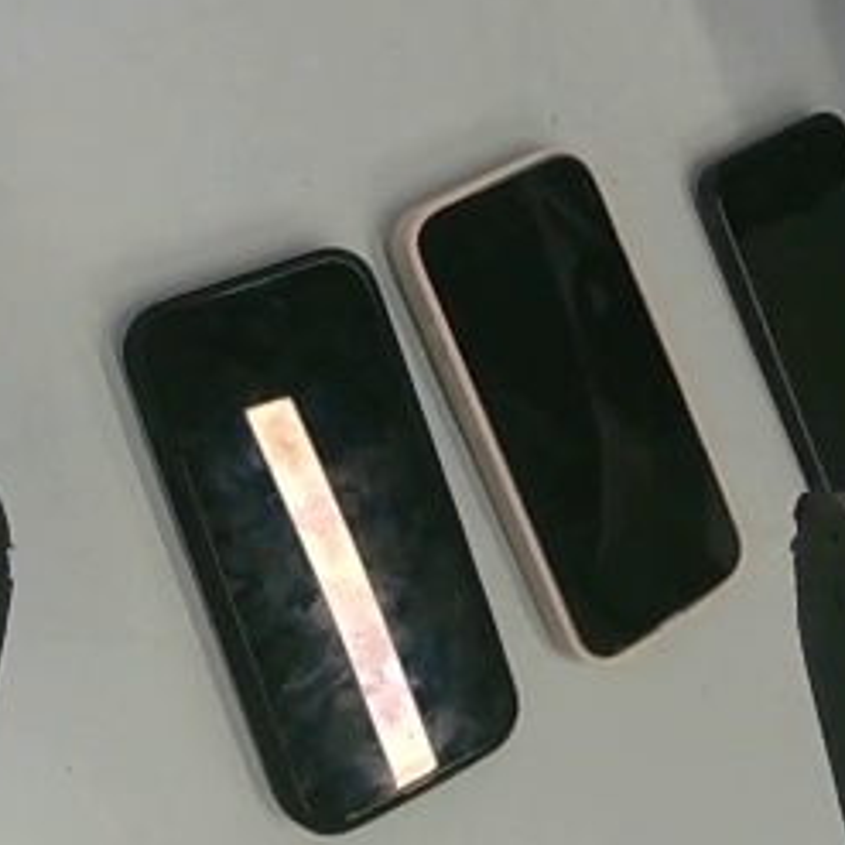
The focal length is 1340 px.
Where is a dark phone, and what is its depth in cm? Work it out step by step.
Location: (573, 398)
Edges: (485, 186), (662, 624)
Span in pixels = √((662 − 485)² + (624 − 186)²) = 472 px
True span ≈ 14.5 cm
Depth = focal length × true span ÷ span in pixels = 1340 × 14.5 ÷ 472 = 41.2 cm
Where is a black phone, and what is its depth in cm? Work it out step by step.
Location: (275, 391)
Edges: (232, 278), (414, 794)
Span in pixels = √((414 − 232)² + (794 − 278)²) = 547 px
True span ≈ 15.0 cm
Depth = focal length × true span ÷ span in pixels = 1340 × 15.0 ÷ 547 = 36.7 cm
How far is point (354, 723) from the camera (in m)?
0.362
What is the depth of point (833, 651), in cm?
13.5
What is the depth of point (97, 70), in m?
0.357
